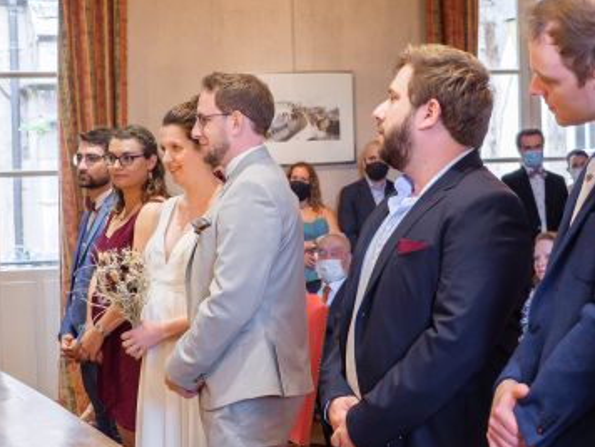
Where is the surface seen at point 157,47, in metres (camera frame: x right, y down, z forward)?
(-0.99, -1.24, 9.52)

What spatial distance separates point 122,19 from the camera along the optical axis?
9.29 m

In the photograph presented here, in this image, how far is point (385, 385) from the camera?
2804 millimetres

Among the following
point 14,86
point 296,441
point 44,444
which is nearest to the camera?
point 44,444

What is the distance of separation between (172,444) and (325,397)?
4.24 feet

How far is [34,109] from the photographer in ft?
31.0

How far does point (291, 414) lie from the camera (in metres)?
3.86

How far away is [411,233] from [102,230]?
282cm

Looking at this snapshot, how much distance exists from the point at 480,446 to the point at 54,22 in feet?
23.8

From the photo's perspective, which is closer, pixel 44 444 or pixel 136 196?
pixel 44 444

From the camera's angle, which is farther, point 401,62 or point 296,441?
point 296,441

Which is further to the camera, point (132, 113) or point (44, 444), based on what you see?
point (132, 113)

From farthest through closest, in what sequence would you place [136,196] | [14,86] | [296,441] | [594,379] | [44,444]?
1. [14,86]
2. [136,196]
3. [296,441]
4. [44,444]
5. [594,379]

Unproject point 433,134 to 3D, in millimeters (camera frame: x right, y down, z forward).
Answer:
(301, -195, 2969)

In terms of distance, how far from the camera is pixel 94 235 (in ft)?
18.4

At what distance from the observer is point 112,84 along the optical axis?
9298mm

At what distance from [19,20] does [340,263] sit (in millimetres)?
3477

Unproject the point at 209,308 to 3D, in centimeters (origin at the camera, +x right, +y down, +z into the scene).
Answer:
(-25, 24, 374)

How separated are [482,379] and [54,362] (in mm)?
6953

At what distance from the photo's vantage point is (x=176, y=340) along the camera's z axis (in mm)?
4399

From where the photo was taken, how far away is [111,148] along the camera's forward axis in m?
5.30

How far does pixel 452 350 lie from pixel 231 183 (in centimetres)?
133

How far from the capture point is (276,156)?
32.4ft
